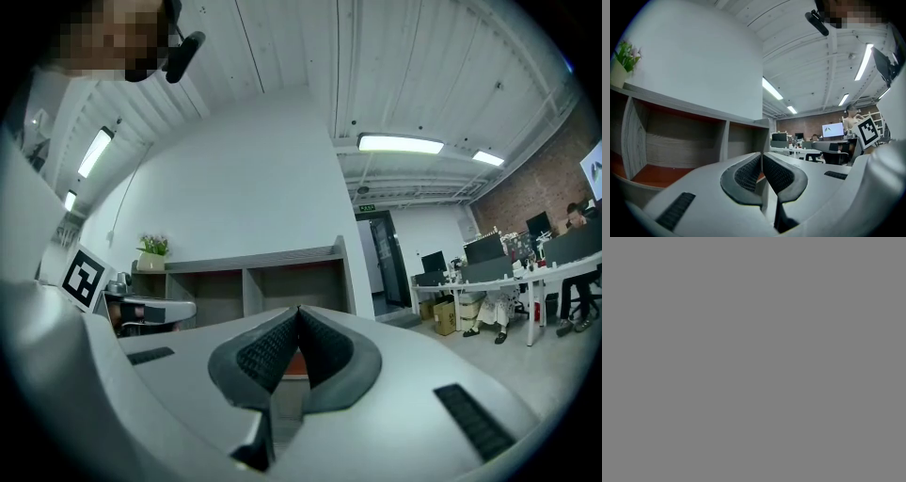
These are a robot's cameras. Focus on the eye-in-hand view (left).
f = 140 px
**Question:** Depth estimate for the shelf @ (254, 273), please.
**Answer:** 38.5 centimetres.

**Question:** How far from the camera would you say point (343, 205) is?
**Answer:** 51.9 centimetres.

**Question:** Estimate depth: point (393, 271).
**Answer:** 311.7 centimetres.

**Question:** What's the depth to point (262, 290)?
**Answer:** 43.6 centimetres.

**Question:** camera-to-point (400, 294) minus camera-to-point (323, 178)?
**Answer:** 230.1 centimetres.

**Question:** depth from camera for point (323, 144)
**Answer:** 63.4 centimetres.

